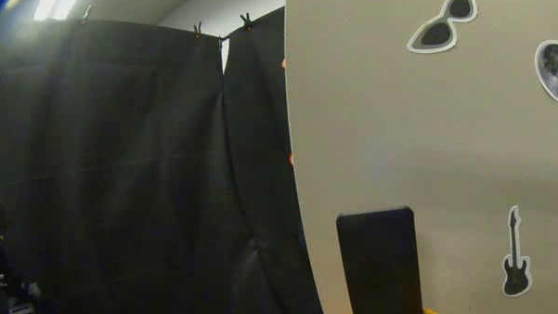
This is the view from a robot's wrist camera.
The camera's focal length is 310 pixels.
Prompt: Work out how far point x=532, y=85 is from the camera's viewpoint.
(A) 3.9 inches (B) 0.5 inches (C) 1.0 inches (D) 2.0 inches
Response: A

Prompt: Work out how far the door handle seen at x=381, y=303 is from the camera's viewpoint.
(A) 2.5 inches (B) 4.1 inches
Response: B

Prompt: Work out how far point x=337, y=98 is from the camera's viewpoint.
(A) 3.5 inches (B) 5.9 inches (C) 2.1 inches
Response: B

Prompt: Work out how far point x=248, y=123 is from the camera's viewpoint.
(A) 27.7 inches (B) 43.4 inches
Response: A

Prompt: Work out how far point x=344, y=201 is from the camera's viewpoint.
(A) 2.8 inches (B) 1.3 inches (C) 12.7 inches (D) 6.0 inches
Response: D

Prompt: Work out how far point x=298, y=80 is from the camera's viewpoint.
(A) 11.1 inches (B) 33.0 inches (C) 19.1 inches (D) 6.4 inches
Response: D

